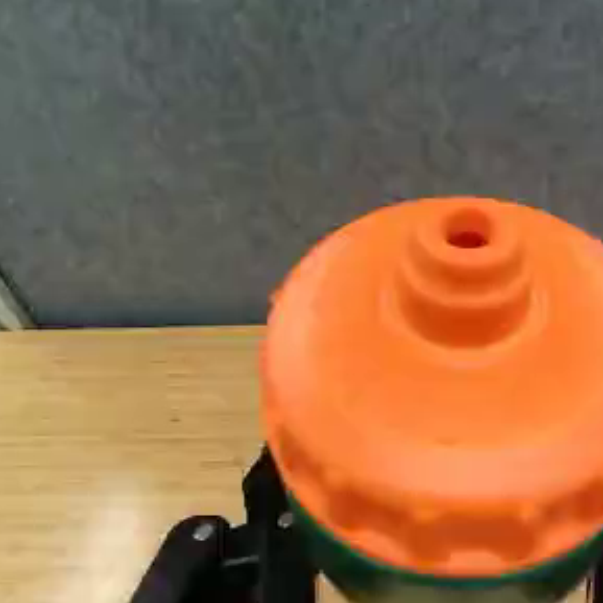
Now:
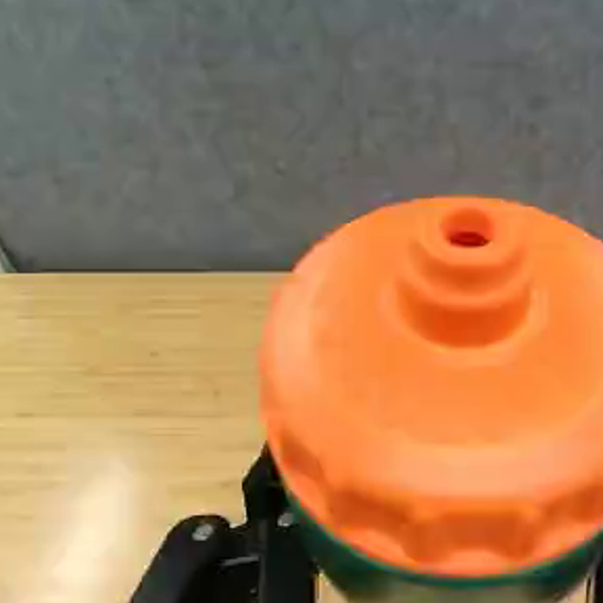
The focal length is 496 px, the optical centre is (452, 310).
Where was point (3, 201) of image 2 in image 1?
[21, 260]
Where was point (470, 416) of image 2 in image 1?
moved
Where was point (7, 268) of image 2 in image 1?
[27, 325]
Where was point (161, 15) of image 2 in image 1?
[177, 81]
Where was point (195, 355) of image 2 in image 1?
[217, 420]
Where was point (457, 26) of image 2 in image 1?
[477, 82]
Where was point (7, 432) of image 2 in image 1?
[31, 510]
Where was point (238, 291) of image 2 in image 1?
[258, 346]
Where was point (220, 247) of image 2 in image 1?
[238, 299]
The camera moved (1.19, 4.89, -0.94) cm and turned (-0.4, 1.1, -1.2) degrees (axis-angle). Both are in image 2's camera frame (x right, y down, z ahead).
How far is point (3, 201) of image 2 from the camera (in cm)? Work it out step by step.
Same point in image 1: (21, 260)
Lens distortion: too large to triangulate
Depth by eye ≈ 50.6 cm
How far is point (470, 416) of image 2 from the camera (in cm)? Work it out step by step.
Same point in image 1: it moved, so can't triangulate
Depth by eye ≈ 6.8 cm
